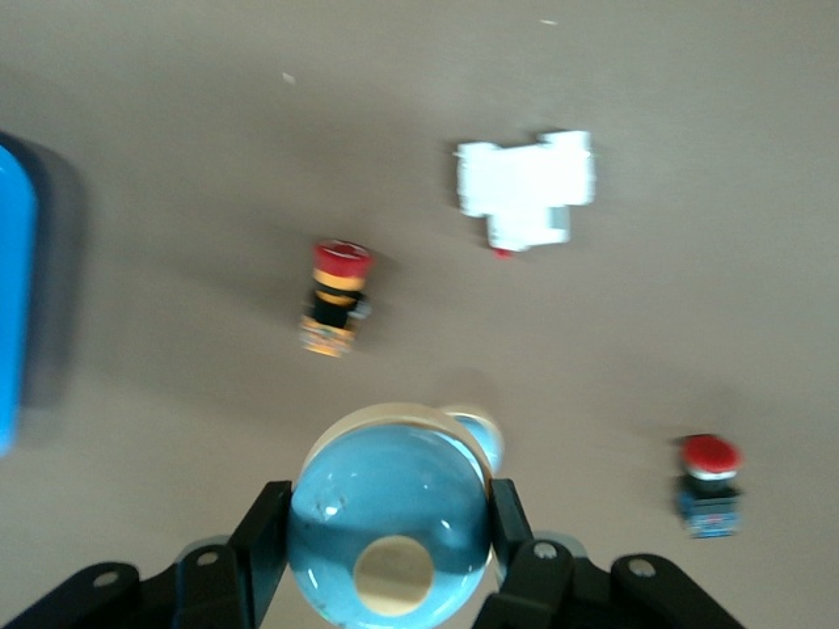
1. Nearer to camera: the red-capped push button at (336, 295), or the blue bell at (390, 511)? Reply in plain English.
Of the red-capped push button at (336, 295) and the blue bell at (390, 511), nearest the camera position is the blue bell.
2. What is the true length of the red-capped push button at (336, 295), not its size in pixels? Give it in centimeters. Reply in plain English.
In real life, the red-capped push button at (336, 295) is about 8.1 cm long.
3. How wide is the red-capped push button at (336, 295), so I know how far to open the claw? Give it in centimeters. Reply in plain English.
The width of the red-capped push button at (336, 295) is 4.2 cm.
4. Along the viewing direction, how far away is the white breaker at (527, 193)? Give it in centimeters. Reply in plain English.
The image puts the white breaker at (527, 193) at a depth of 31.1 cm.
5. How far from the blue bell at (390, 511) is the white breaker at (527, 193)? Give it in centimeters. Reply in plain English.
The real-world distance between the white breaker at (527, 193) and the blue bell at (390, 511) is approximately 23.3 cm.
